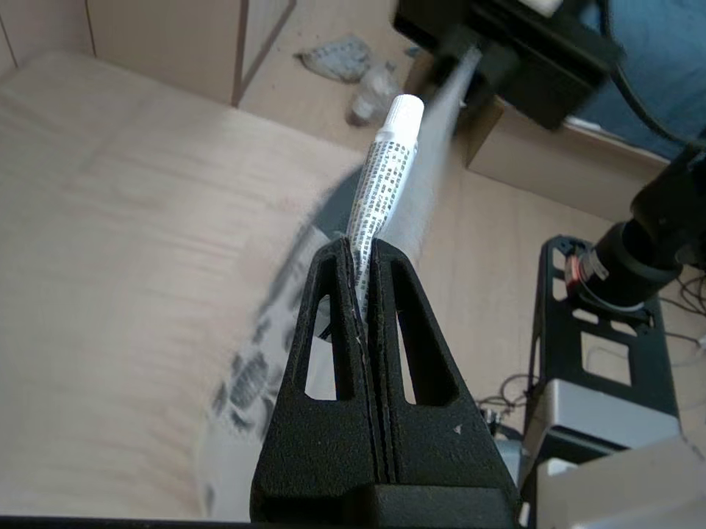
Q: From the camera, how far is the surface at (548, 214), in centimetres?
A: Roughly 168.0 cm from the viewpoint.
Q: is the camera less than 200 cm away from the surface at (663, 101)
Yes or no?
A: yes
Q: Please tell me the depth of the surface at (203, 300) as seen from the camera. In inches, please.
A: Close to 11.8 in.
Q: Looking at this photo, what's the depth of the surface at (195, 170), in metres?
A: Roughly 0.356 m.
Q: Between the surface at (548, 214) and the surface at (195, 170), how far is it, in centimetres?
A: Looks like 154.1 cm.
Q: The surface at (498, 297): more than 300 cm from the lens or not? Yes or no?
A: no
